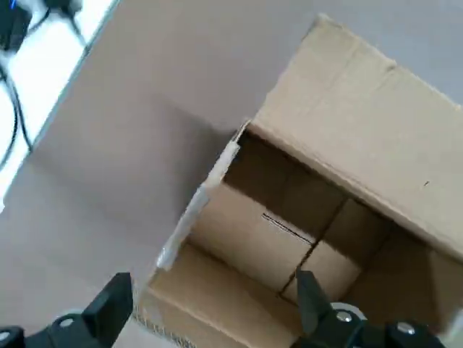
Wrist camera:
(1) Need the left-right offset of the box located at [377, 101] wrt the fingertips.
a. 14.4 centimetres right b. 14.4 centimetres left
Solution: a
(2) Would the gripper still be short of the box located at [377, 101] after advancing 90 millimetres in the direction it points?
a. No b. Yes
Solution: b
